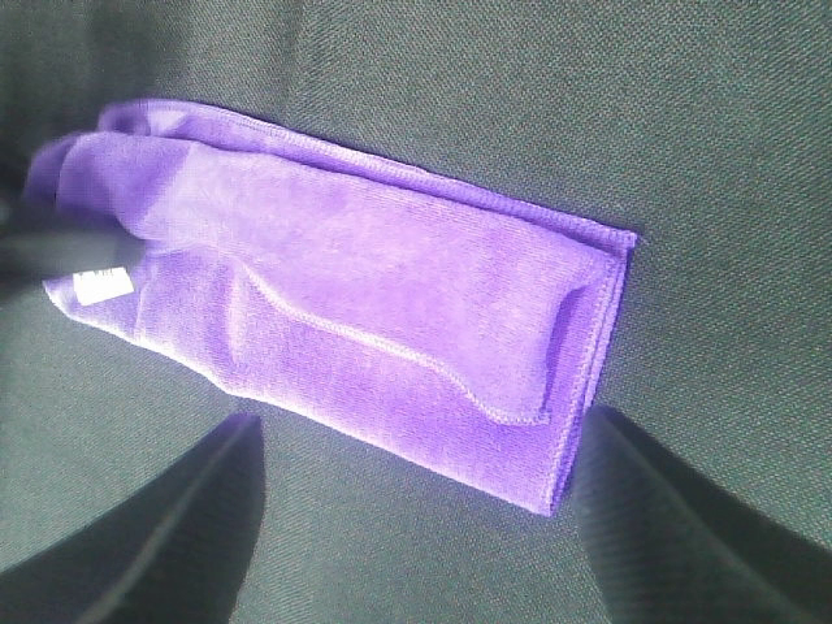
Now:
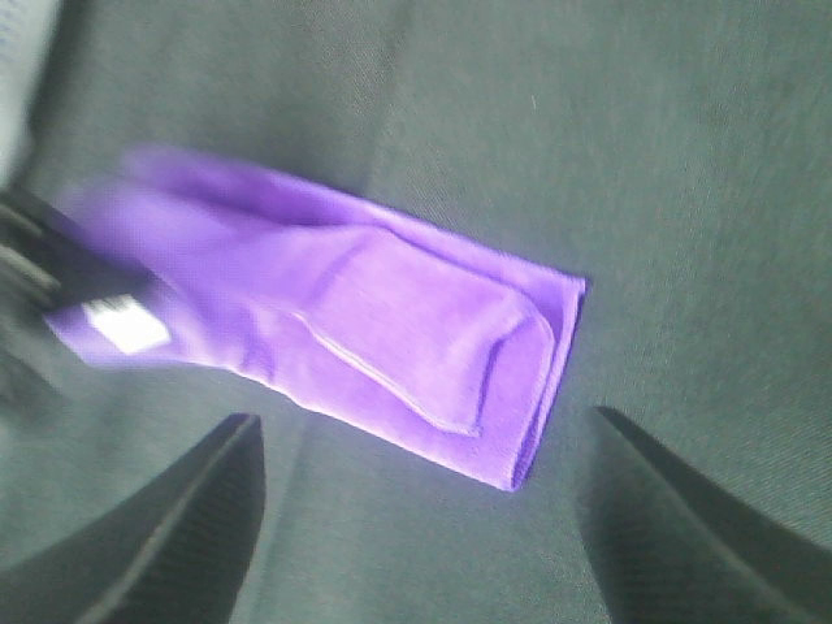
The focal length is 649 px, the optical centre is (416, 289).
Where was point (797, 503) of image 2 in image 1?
out of view
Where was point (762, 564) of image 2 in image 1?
on the gripper
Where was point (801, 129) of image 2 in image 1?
out of view
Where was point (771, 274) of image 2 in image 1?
out of view
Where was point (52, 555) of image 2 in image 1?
on the gripper
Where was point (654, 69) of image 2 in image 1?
out of view
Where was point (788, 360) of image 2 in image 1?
out of view
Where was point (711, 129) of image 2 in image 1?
out of view
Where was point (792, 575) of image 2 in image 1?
on the gripper
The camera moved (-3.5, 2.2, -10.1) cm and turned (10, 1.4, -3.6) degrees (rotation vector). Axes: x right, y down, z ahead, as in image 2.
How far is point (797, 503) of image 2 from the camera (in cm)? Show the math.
Same point in image 1: out of view, so can't triangulate
Depth ≈ 32.8 cm
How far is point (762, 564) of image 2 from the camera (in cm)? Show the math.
Same point in image 1: it moves with the camera, so can't triangulate
Depth ≈ 7.0 cm
